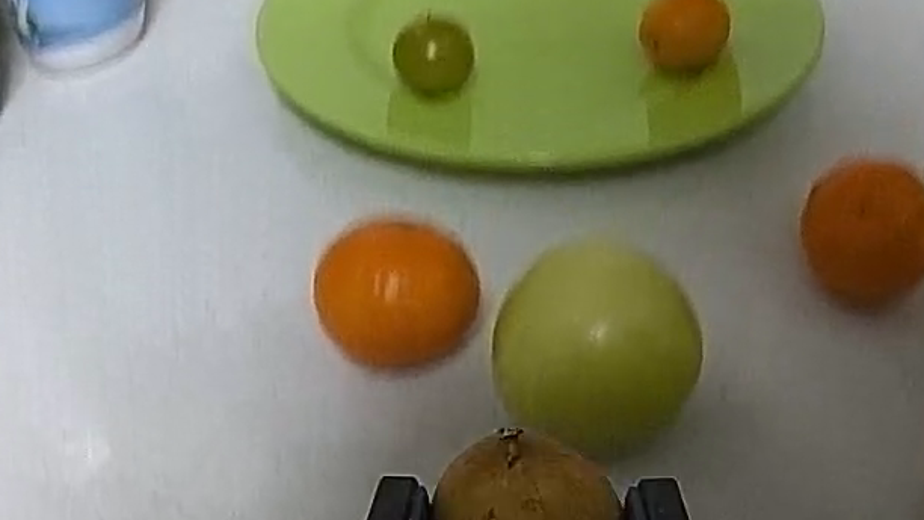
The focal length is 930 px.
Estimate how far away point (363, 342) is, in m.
0.225
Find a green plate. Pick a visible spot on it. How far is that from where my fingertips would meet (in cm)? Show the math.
Where the fingertips would meet: at (522, 509), depth ~ 13.1 cm
Green plate: at (538, 136), depth ~ 29.6 cm
Forward = object depth - fingertip depth = 29.6 - 13.1 = 16.5 cm
Right of the fingertips ~ 0.5 cm
Down from the fingertips ~ -7.7 cm
Straight-line distance = sqrt(forward**2 + right**2 + down**2) = sqrt(16.5**2 + 0.5**2 + (-7.7)**2) = 18.2 cm
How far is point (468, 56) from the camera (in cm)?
31.9
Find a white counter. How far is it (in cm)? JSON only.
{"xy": [9, 424], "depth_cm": 23.1}
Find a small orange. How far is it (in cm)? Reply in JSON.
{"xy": [684, 30], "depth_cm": 31.7}
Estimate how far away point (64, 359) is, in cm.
24.8
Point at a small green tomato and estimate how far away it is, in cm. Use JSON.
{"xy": [432, 53], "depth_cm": 31.2}
